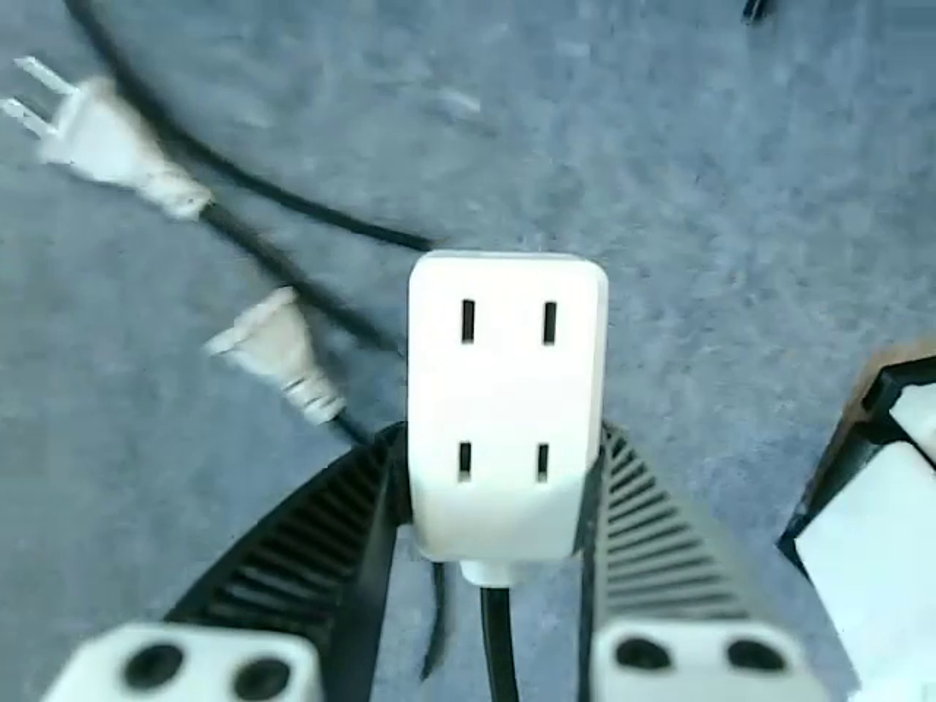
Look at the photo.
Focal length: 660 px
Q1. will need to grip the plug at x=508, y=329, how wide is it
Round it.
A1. My estimate is 3 cm.

